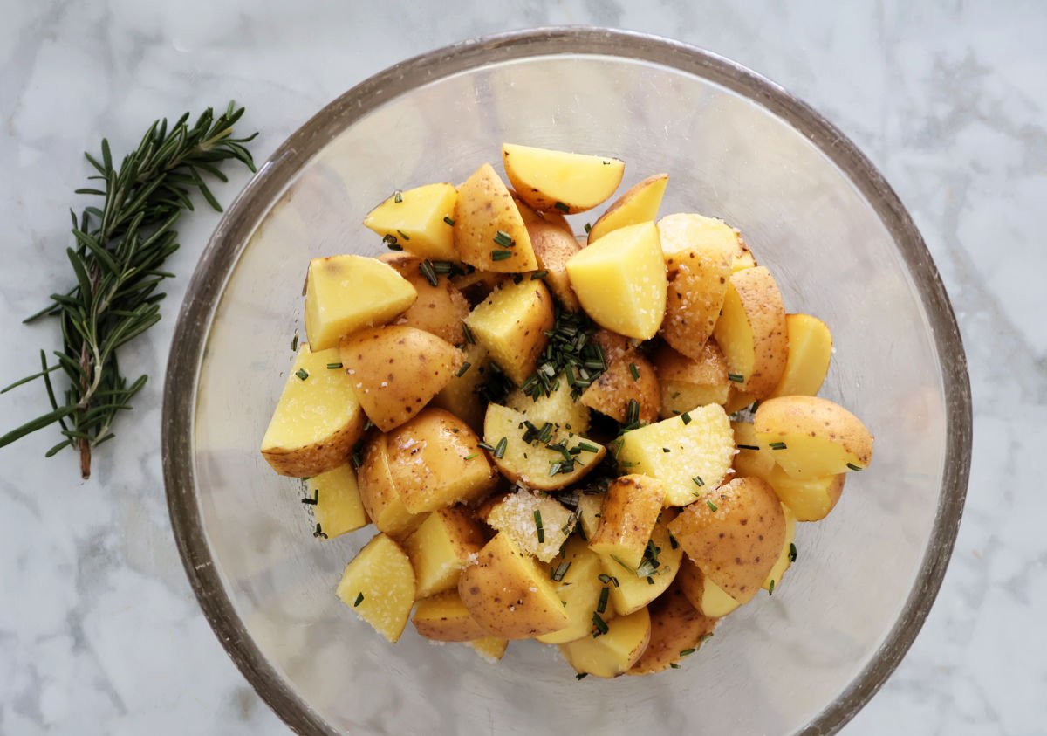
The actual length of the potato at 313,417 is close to 4.2 cm.
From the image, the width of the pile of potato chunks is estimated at 17.6 cm.
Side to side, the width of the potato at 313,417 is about 2.8 cm.
